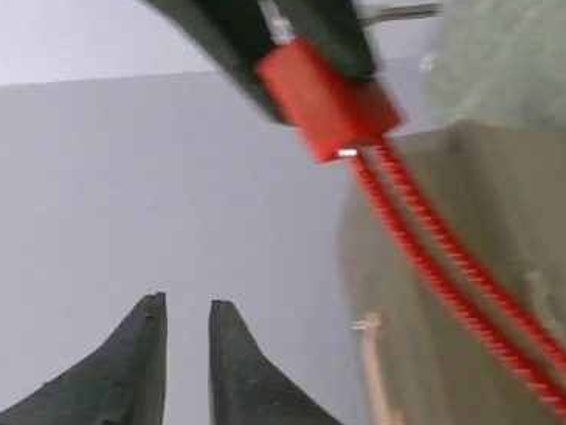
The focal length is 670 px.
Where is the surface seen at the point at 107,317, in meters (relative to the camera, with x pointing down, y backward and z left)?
(0.136, -0.849, 0.228)

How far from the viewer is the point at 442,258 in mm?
593

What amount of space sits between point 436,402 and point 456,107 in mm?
541

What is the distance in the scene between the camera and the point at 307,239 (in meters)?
0.930

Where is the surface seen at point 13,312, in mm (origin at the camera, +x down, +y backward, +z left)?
(131, -844, 354)

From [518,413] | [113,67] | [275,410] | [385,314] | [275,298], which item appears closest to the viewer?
[275,410]

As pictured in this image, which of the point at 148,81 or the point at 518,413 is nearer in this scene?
the point at 518,413

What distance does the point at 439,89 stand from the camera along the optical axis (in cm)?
102.0

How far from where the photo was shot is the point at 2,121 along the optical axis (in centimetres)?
100.3

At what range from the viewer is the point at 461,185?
0.645 metres

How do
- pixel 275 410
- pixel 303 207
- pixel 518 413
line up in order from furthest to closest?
pixel 303 207
pixel 518 413
pixel 275 410

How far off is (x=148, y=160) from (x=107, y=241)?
14.4 centimetres

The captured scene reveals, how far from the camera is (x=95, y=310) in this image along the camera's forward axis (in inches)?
33.59

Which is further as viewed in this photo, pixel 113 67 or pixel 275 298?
pixel 113 67

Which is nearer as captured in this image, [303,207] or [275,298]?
[275,298]

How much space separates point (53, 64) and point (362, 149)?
94.9 cm

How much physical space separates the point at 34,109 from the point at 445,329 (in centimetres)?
74.1

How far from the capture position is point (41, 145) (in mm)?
984

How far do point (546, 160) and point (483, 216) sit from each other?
87 mm

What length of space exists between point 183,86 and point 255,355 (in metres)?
0.990

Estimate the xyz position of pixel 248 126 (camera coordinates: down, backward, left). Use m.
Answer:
(-0.130, -1.024, 0.054)

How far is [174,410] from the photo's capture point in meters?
0.793

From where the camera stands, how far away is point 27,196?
3.075 ft
